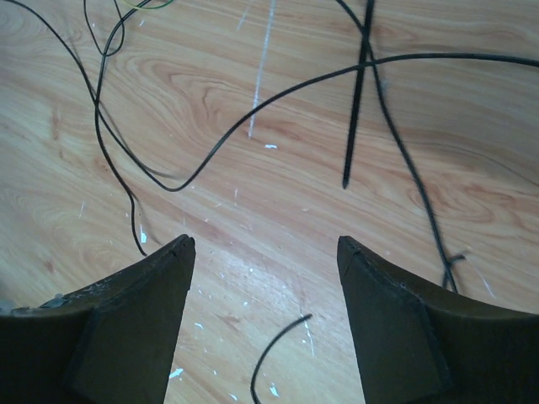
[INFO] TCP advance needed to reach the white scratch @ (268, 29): 159 mm.
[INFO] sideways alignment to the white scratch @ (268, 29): Right 7 mm.
